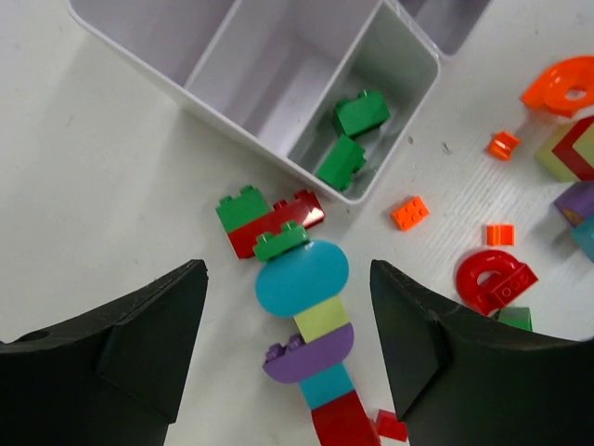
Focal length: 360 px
An arrow drawn on the photo from the green brick at (359, 115) to the green lego at (238, 211) points which way horizontally, left or right?
Answer: Left.
If a detector's box slid from the green brick at (359, 115) onto the green lego at (238, 211) by mistake, did it slide right or left?
Answer: Left.
